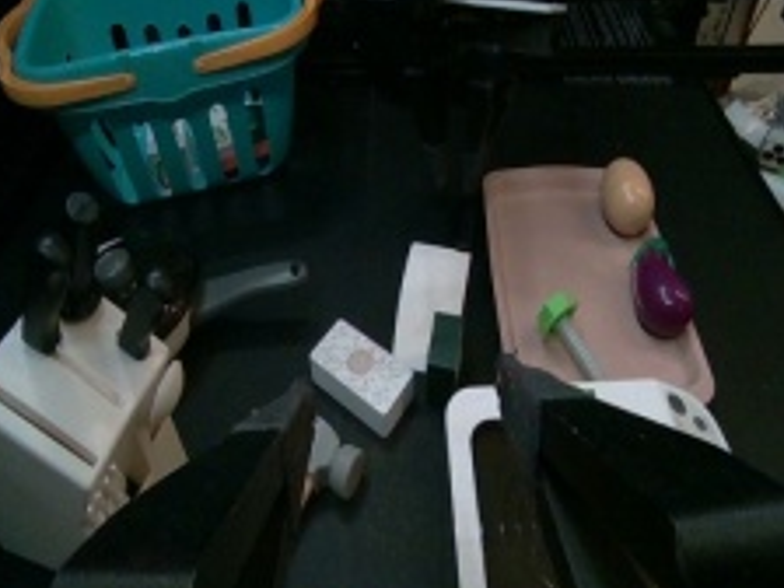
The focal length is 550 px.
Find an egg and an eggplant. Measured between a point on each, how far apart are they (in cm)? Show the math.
Egg: at (628, 190), depth ~ 46.0 cm
Eggplant: at (663, 306), depth ~ 39.6 cm
Difference across the image ~ 7.3 cm
Depth difference = 46.0 - 39.6 = 6.4 cm
Straight-line distance = sqrt(difference across the image**2 + depth difference**2) = sqrt(7.3**2 + 6.4**2) = 9.7 cm
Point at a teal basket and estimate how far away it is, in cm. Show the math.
Location: (166, 68)
Opposite edges: (17, 101), (302, 44)
Span in pixels = sqrt((302 - 17)**2 + (101 - 44)**2) = 291 px
Real span ~ 22.2 cm
Depth = focal length * real span / span in pixels = 550 * 22.2 / 291 = 42.0 cm
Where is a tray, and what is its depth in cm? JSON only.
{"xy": [551, 236], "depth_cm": 47.6}
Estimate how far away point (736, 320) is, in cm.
42.3
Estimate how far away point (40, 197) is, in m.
0.529
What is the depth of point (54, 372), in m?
0.252
